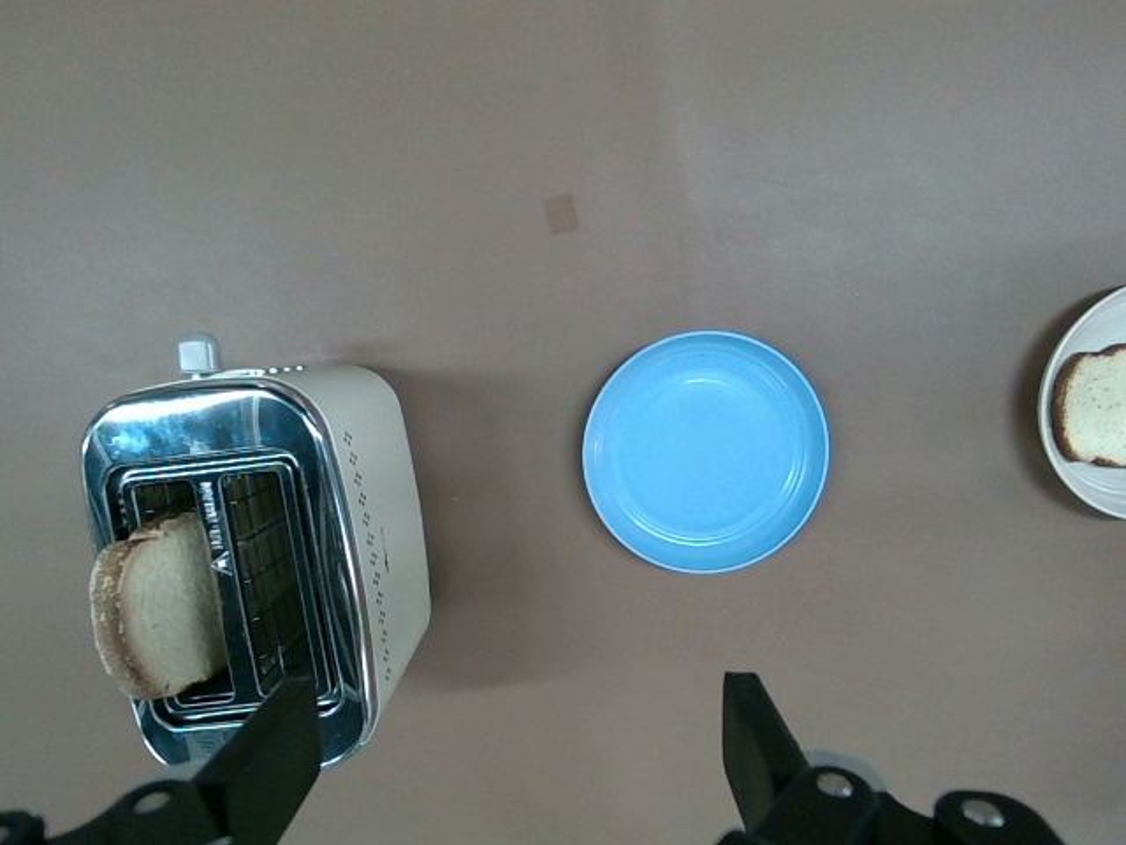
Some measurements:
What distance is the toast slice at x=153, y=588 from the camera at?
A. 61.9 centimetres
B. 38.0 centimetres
B
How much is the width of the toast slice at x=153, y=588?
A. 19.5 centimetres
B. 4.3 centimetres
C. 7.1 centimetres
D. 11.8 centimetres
C
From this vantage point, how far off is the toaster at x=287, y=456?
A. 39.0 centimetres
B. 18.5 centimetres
A
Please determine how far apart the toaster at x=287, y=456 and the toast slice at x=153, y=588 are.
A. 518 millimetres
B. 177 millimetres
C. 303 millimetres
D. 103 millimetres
D
